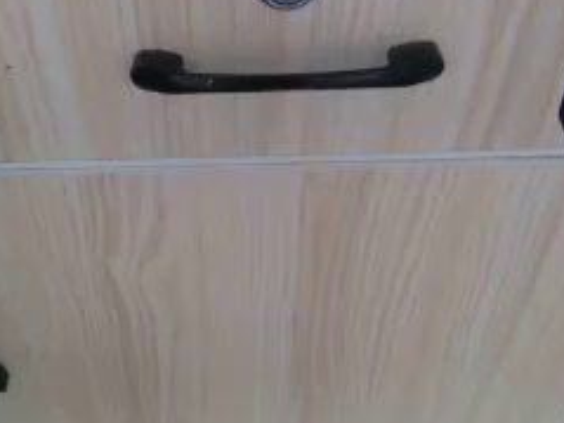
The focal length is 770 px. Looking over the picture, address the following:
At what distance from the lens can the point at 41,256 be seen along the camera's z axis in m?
0.43

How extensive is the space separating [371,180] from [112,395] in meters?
0.30

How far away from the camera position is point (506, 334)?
54.9 centimetres

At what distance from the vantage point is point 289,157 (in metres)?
0.38

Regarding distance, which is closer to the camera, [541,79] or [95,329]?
[541,79]

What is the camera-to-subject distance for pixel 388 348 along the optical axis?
0.55m

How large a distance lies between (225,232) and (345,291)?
99 mm

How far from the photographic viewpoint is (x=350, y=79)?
1.052 ft

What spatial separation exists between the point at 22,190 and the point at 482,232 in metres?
0.26

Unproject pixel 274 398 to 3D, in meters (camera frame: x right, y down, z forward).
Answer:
(-0.007, 0.141, 0.607)

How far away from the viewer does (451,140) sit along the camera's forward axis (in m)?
0.38

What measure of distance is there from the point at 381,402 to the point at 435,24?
373mm

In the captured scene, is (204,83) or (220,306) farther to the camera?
(220,306)

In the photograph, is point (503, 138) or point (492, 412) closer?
point (503, 138)

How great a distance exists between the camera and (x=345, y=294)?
49.0cm

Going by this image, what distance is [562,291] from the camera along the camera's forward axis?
1.688 ft

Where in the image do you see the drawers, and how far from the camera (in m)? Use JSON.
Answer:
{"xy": [286, 178], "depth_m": 0.396}

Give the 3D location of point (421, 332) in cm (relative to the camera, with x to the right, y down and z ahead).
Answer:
(9.1, 7.9, 53.6)
